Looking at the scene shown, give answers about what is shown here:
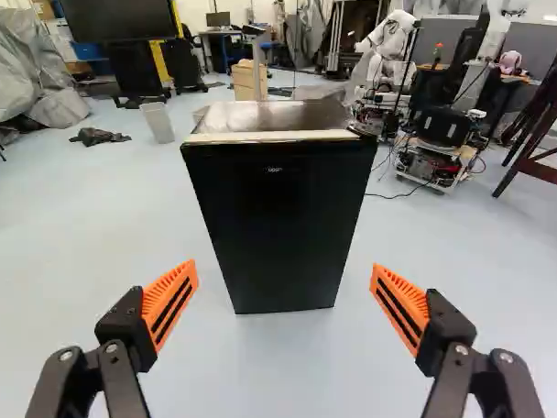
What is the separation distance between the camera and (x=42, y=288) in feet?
3.80

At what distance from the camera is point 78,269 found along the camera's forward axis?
1249 millimetres

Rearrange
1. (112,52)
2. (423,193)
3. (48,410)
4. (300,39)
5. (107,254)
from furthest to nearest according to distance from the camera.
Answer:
(300,39), (112,52), (423,193), (107,254), (48,410)

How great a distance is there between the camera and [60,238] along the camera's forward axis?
145.9 cm

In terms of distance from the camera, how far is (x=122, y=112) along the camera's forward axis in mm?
3861

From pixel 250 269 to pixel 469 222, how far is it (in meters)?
1.57

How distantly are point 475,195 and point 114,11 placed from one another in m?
4.73

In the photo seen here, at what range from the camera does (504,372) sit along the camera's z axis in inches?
3.33

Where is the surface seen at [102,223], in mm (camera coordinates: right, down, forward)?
(-1244, 103, 1576)

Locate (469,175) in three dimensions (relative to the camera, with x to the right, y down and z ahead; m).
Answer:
(1.717, -0.300, 1.896)

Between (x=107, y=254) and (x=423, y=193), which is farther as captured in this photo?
(x=423, y=193)

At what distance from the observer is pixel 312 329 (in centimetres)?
93.5

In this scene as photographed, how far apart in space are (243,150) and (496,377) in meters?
0.52

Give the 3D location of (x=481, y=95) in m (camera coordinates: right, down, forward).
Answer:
(1.630, -0.910, 1.696)

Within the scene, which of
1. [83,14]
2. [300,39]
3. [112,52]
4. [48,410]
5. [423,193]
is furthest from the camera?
[300,39]

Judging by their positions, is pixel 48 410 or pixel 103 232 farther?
pixel 103 232

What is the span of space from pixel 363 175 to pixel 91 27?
4478mm

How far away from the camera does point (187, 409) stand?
0.74m

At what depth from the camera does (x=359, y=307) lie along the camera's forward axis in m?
1.00

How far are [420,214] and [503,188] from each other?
732 millimetres

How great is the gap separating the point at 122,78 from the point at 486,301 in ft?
17.76

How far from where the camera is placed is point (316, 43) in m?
6.88

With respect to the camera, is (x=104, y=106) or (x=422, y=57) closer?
(x=422, y=57)
